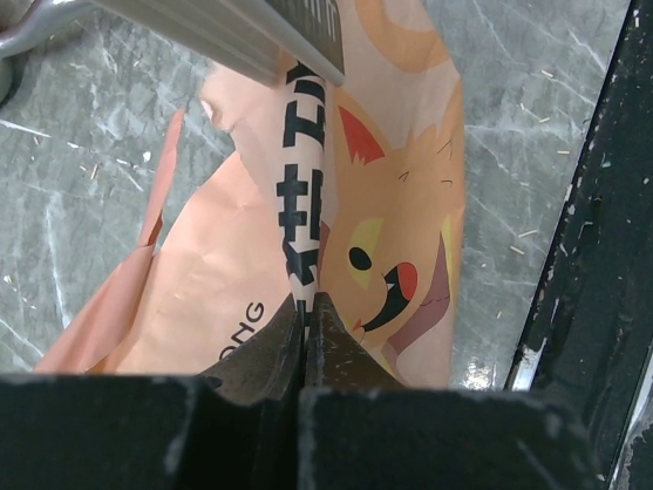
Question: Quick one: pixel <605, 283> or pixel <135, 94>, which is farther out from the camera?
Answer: pixel <135, 94>

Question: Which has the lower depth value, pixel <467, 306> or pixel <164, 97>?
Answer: pixel <467, 306>

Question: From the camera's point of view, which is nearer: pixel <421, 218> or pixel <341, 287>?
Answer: pixel <341, 287>

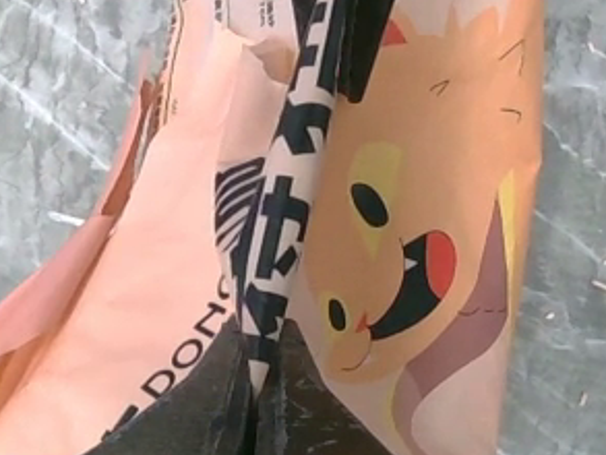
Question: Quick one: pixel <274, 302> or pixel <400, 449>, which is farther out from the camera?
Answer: pixel <400, 449>

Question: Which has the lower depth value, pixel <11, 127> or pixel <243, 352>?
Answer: pixel <243, 352>

